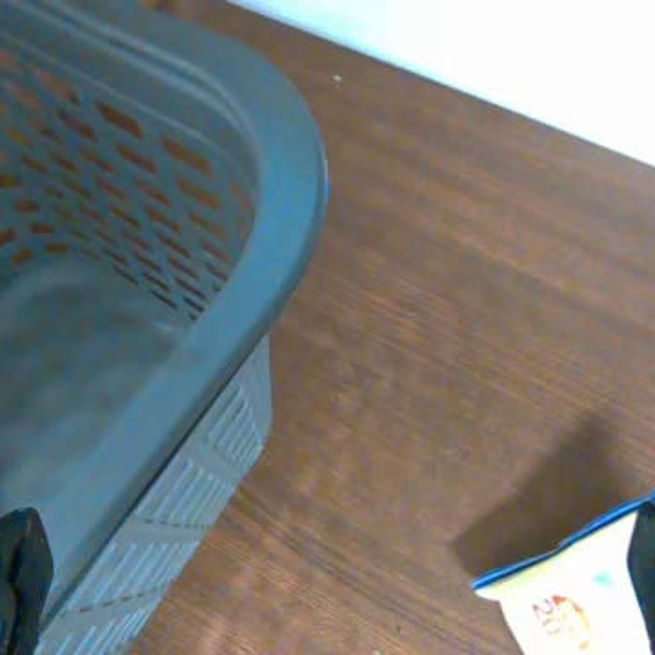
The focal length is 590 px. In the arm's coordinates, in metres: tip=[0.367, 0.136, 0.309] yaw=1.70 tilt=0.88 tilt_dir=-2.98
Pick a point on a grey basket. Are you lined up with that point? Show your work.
Grey basket: at (33, 273)
Where the gripper would land, going straight down: (358, 579)
Gap right in the picture ≈ -0.248 m
Gap up in the picture ≈ 0.212 m
Picture right, in the arm's axes = (cos(yaw), sin(yaw)) = (cos(1.70), sin(1.70)) = (-0.129, 0.992)
Picture up, in the arm's axes = (-sin(yaw), cos(yaw)) = (-0.992, -0.129)
Move = gap right × picture right + gap up × picture up = -0.248 × (-0.129, 0.992) + 0.212 × (-0.992, -0.129) = (-0.178, -0.273) m
Goal = tip + move = (0.367, 0.136) + (-0.178, -0.273) = (0.189, -0.137) m
Distance to move = √((-0.178)² + (-0.273)²) = 0.326 m
Lined up (within 0.02 m)? 0.326 ≥ 0.02, so no
